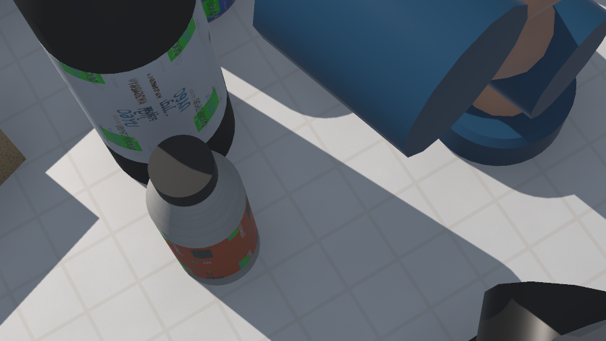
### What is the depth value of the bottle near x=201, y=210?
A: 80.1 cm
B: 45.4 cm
B

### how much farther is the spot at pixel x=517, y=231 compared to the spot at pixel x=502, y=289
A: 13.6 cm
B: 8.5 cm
A

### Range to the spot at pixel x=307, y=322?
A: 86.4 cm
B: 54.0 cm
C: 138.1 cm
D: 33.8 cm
B

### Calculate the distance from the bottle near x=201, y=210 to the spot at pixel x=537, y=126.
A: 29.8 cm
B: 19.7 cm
B

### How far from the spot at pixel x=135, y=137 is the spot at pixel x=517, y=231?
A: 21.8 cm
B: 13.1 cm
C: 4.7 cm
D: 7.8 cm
A

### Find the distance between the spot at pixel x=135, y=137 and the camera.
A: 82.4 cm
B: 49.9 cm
B

